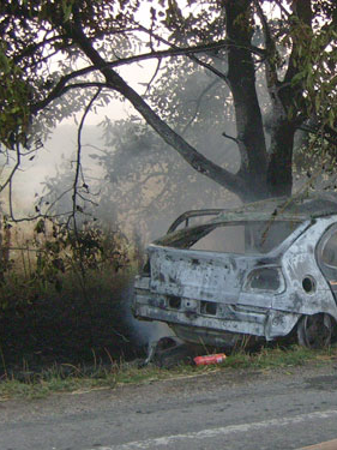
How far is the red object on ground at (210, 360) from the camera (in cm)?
680.5
